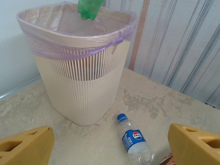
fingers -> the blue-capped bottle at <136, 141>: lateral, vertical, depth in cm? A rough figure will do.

7 centimetres right, 22 centimetres down and 18 centimetres forward in the hand's frame.

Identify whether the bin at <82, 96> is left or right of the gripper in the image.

I'd say left.

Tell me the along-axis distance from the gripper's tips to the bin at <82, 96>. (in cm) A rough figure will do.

Looks like 21 centimetres.

